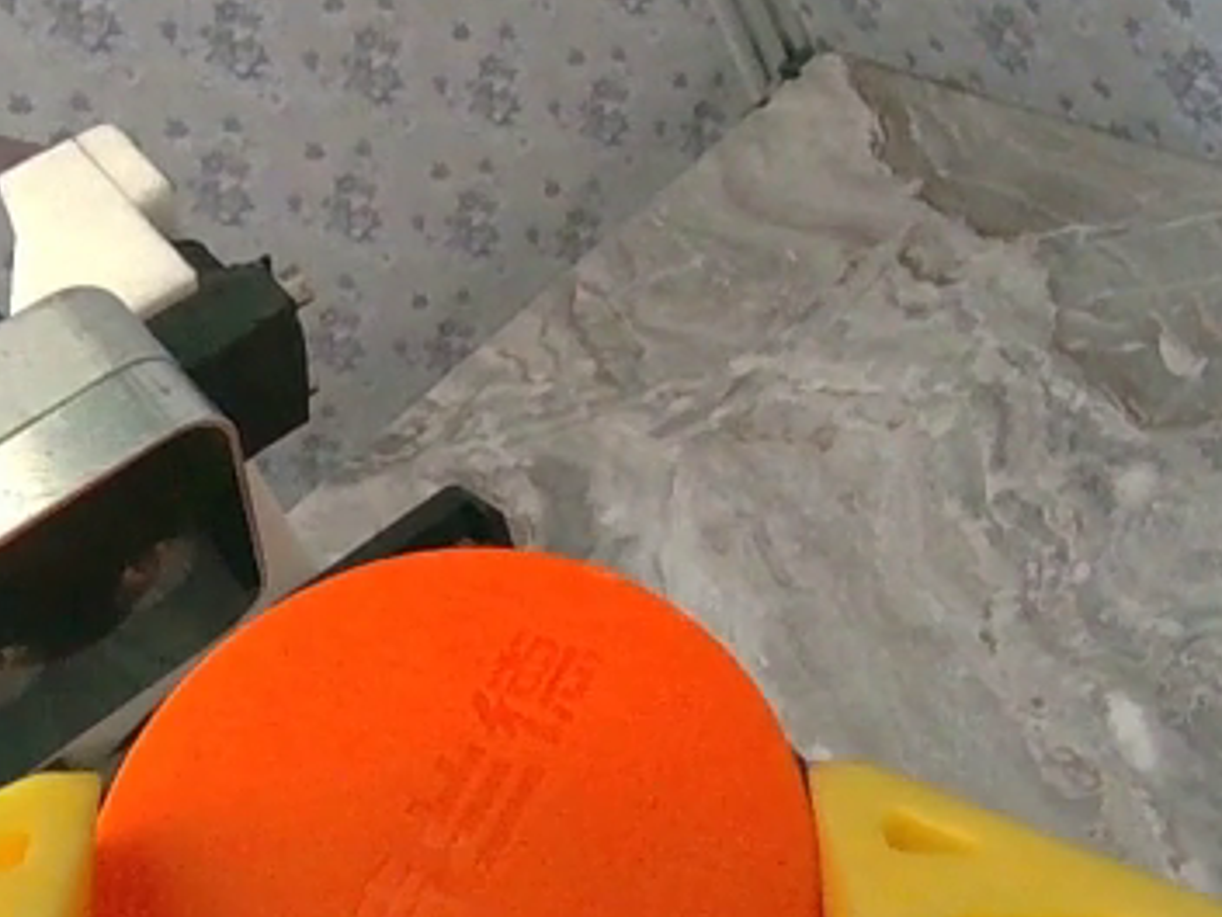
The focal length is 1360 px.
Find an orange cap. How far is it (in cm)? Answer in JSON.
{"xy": [456, 859], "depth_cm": 7.9}
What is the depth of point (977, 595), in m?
0.55
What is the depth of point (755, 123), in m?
0.86
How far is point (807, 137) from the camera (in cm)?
82.1
